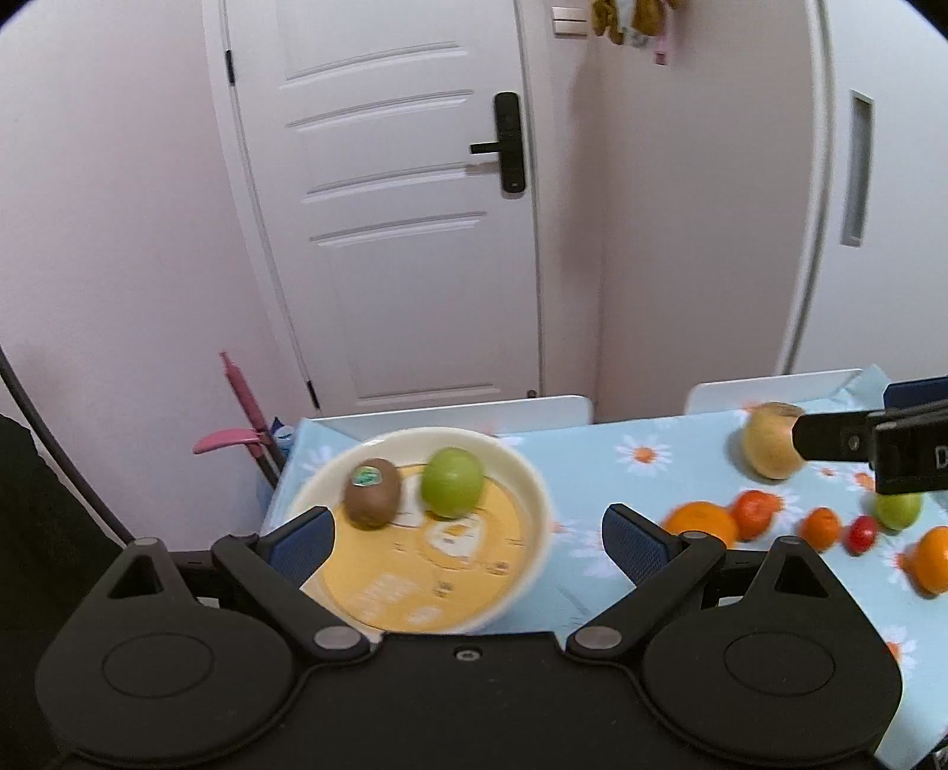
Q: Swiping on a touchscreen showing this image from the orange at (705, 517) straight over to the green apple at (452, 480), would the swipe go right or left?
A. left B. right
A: A
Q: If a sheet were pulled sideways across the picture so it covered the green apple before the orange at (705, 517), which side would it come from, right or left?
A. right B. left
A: B
